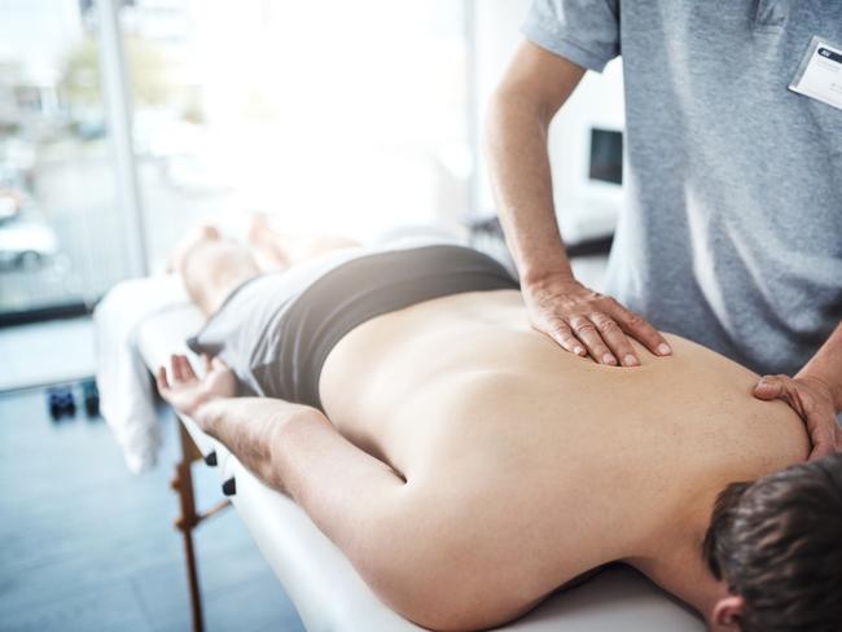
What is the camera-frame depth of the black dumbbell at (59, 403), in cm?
347.3
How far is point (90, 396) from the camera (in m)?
3.50
